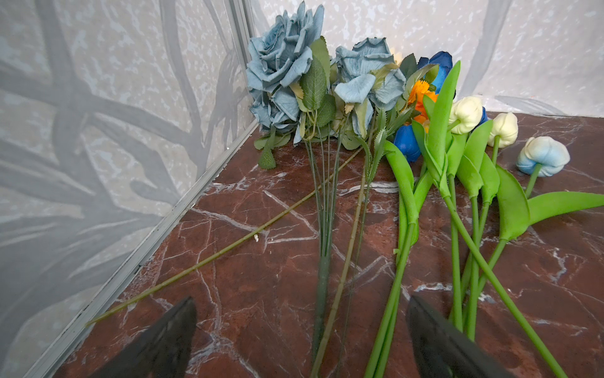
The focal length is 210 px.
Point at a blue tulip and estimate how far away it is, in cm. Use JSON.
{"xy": [405, 142], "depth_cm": 24.9}
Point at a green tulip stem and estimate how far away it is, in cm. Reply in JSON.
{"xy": [538, 167], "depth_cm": 22.4}
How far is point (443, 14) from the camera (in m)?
0.306
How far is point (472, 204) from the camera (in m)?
0.204
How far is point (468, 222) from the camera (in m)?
0.208
